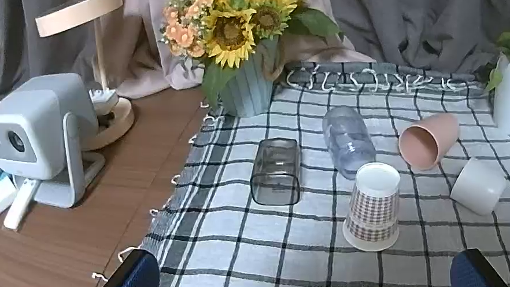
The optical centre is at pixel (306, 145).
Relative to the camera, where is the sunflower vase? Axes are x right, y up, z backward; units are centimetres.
[-10.9, 11.6, -64.3]

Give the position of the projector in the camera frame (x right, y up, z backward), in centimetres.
[-36.9, 2.2, -39.7]

